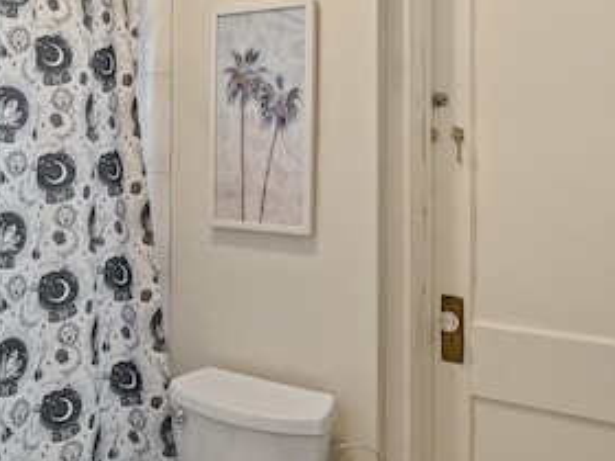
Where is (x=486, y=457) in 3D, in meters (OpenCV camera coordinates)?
(0.40, 0.52, 1.78)

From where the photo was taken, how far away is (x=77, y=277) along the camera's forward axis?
169 centimetres

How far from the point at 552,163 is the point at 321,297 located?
1.99 feet

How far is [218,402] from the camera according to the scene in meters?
1.66

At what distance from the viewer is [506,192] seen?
5.58 ft

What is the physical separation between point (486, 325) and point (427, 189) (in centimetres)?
34

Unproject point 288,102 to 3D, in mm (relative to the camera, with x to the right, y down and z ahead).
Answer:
(-51, -324, 1714)

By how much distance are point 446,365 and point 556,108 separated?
660 millimetres

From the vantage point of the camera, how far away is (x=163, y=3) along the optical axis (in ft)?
6.15

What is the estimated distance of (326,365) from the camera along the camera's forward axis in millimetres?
1746

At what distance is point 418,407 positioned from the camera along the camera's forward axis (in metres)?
1.75

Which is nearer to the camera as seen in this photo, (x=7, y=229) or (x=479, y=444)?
(x=7, y=229)

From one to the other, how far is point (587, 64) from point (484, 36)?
9.0 inches

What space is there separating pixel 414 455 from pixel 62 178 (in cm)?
106

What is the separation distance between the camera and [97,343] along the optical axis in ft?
5.80

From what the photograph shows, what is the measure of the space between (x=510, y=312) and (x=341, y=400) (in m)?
0.44

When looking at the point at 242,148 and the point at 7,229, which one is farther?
the point at 242,148

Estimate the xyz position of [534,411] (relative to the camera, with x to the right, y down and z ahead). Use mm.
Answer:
(491, 395, 1719)

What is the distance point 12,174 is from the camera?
4.86 feet

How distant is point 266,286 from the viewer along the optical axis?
1.81m
